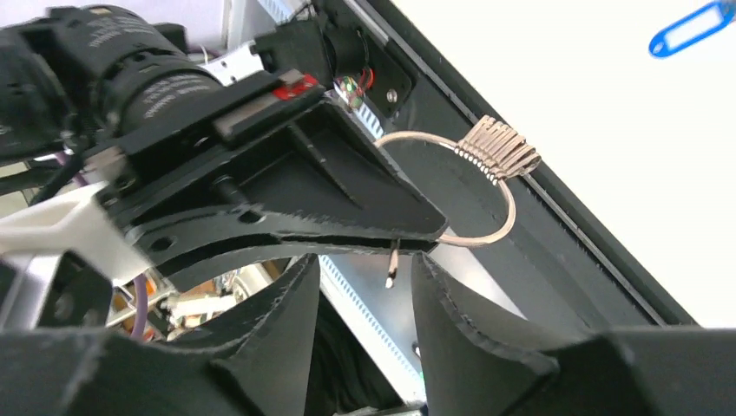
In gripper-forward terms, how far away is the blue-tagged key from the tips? approx. 18.9 centimetres
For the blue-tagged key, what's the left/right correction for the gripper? 23.7 centimetres right
